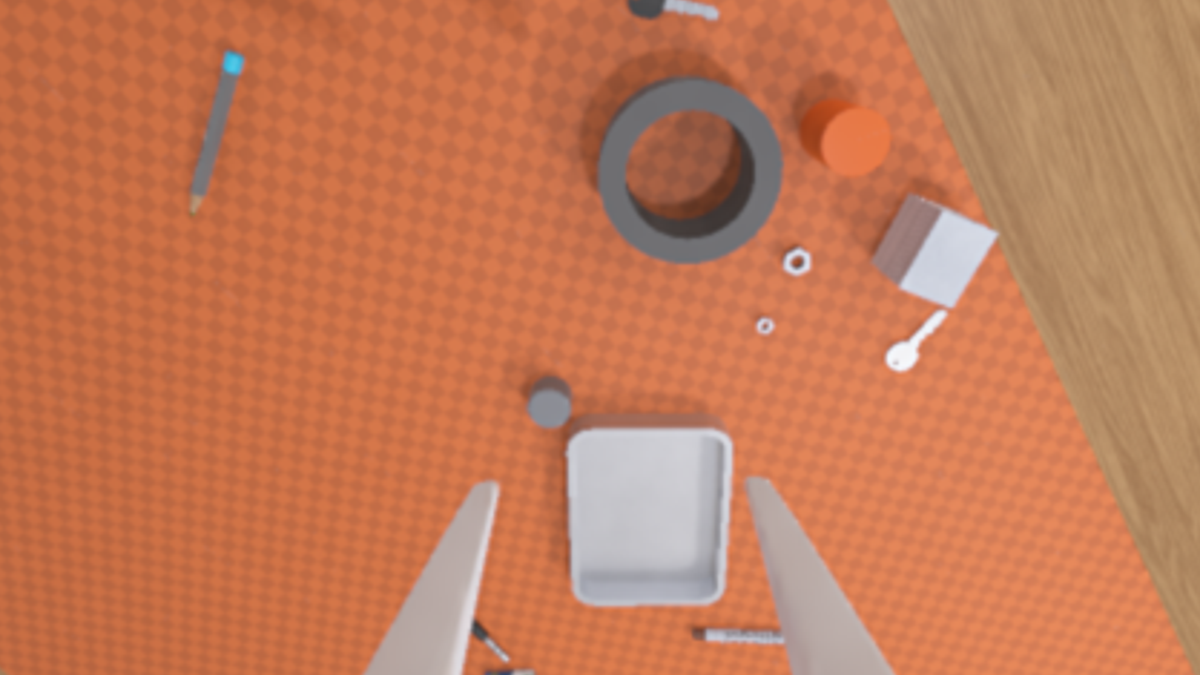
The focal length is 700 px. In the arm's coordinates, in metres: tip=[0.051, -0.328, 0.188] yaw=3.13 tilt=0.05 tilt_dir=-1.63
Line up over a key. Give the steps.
Key: at (658, 1)
Spot straight below the gripper: (613, 222)
Error right in the picture ~ 0.030 m
Error up in the picture ~ 0.123 m
Picture right, in the arm's axes = (cos(yaw), sin(yaw)) = (cos(3.13), sin(3.13)) = (-1.000, 0.012)
Picture up, in the arm's axes = (-sin(yaw), cos(yaw)) = (-0.012, -1.000)
Move = error right * picture right + error up * picture up = 0.030 * (-1.000, 0.012) + 0.123 * (-0.012, -1.000) = (-0.031, -0.123) m
Target = tip + move = (0.051, -0.328) + (-0.031, -0.123) = (0.020, -0.451) m
Length of the move = sqrt((-0.031)**2 + (-0.123)**2) = 0.127 m
Already lined up (within 0.02 m)? 0.127 >= 0.02, so no
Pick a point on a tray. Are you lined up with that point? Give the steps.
Tray: at (650, 509)
Spot straight below the gripper: (613, 222)
Error right in the picture ~ 0.024 m
Error up in the picture ~ -0.243 m
Picture right, in the arm's axes = (cos(yaw), sin(yaw)) = (cos(3.13), sin(3.13)) = (-1.000, 0.012)
Picture up, in the arm's axes = (-sin(yaw), cos(yaw)) = (-0.012, -1.000)
Move = error right * picture right + error up * picture up = 0.024 * (-1.000, 0.012) + (-0.243) * (-0.012, -1.000) = (-0.021, 0.243) m
Target = tip + move = (0.051, -0.328) + (-0.021, 0.243) = (0.030, -0.085) m
Length of the move = sqrt((-0.021)**2 + 0.243**2) = 0.244 m
Lined up (within 0.02 m)? 0.244 >= 0.02, so no
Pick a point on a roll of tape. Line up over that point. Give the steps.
Roll of tape: at (730, 211)
Spot straight below the gripper: (613, 222)
Error right in the picture ~ 0.073 m
Error up in the picture ~ 0.001 m
Picture right, in the arm's axes = (cos(yaw), sin(yaw)) = (cos(3.13), sin(3.13)) = (-1.000, 0.012)
Picture up, in the arm's axes = (-sin(yaw), cos(yaw)) = (-0.012, -1.000)
Move = error right * picture right + error up * picture up = 0.073 * (-1.000, 0.012) + 0.001 * (-0.012, -1.000) = (-0.073, 0.000) m
Target = tip + move = (0.051, -0.328) + (-0.073, 0.000) = (-0.022, -0.328) m
Length of the move = sqrt((-0.073)**2 + 0.000**2) = 0.073 m
Already lined up (within 0.02 m)? 0.073 >= 0.02, so no
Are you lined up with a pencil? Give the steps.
Pencil: at (216, 127)
Spot straight below the gripper: (613, 222)
Error right in the picture ~ -0.248 m
Error up in the picture ~ 0.057 m
Picture right, in the arm's axes = (cos(yaw), sin(yaw)) = (cos(3.13), sin(3.13)) = (-1.000, 0.012)
Picture up, in the arm's axes = (-sin(yaw), cos(yaw)) = (-0.012, -1.000)
Move = error right * picture right + error up * picture up = -0.248 * (-1.000, 0.012) + 0.057 * (-0.012, -1.000) = (0.247, -0.060) m
Target = tip + move = (0.051, -0.328) + (0.247, -0.060) = (0.298, -0.388) m
Length of the move = sqrt(0.247**2 + (-0.060)**2) = 0.254 m
Lined up (within 0.02 m)? 0.254 >= 0.02, so no
